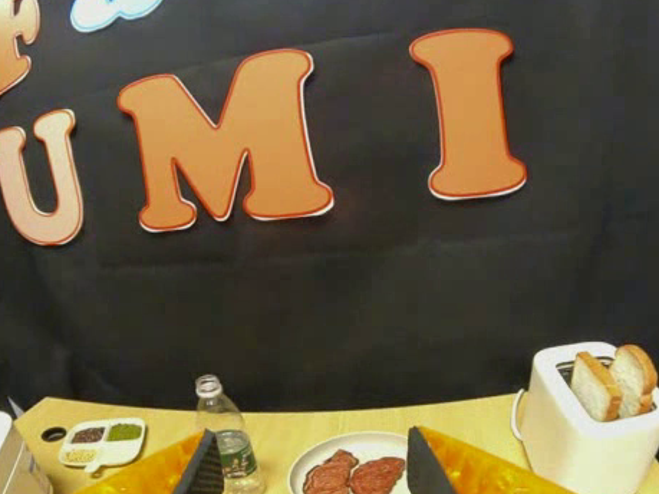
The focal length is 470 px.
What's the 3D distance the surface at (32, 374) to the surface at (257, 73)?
approx. 103.9 cm

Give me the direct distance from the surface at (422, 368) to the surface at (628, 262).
approx. 43.0 cm

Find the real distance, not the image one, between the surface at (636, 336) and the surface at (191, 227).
approx. 86.5 cm

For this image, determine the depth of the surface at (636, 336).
approx. 71.6 cm

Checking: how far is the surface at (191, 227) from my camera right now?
approx. 80.0 cm

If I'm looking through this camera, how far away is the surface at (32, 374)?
approx. 101.5 cm

